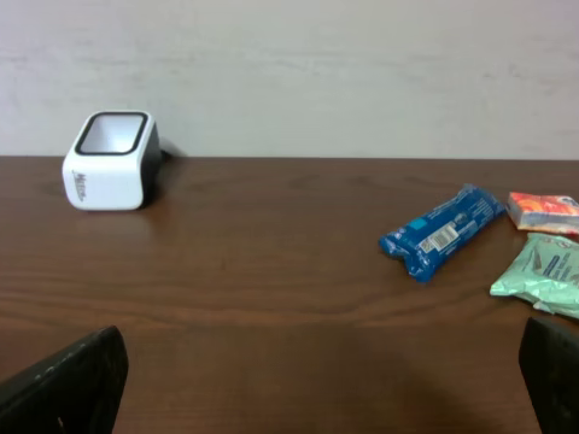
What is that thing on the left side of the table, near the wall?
It's a small white cube-like device with a black-rimmed square on its top.

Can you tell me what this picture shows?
A dark wooden table against a pale wall holds a white cube-like device on the left and blue, green and reddish-orange packets on the right, with two black gripper fingers in the foreground.

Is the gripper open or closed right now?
The gripper is open, with its two dark fingers spread wide apart.

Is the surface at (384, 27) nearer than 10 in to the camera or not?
No

